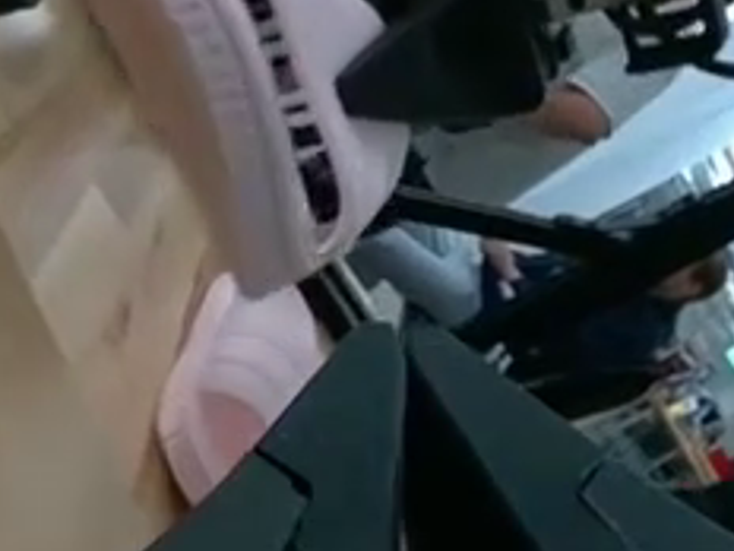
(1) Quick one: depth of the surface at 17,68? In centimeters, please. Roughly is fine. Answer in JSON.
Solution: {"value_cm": 54}
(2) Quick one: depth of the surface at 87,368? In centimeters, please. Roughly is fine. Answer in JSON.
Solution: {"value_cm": 46}
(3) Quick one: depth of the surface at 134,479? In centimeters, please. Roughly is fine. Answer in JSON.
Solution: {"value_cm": 45}
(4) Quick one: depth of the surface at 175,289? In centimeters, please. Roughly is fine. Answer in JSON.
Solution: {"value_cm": 59}
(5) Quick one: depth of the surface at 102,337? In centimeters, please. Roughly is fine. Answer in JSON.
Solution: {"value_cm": 49}
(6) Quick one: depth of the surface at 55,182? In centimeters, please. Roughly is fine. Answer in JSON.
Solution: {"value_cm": 52}
